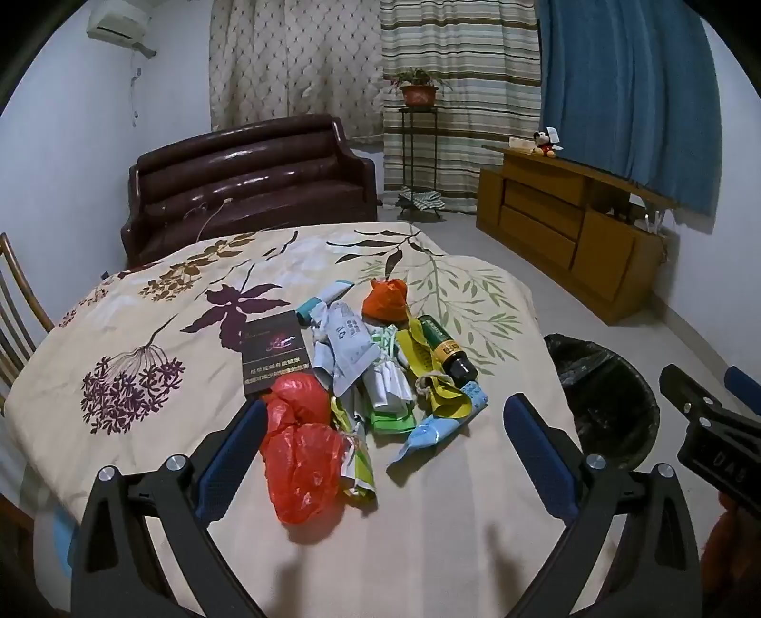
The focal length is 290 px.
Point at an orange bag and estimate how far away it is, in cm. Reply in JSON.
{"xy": [384, 303], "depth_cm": 25.7}
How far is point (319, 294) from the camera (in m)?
0.309
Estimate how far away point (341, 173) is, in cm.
220.5
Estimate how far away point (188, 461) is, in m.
0.063
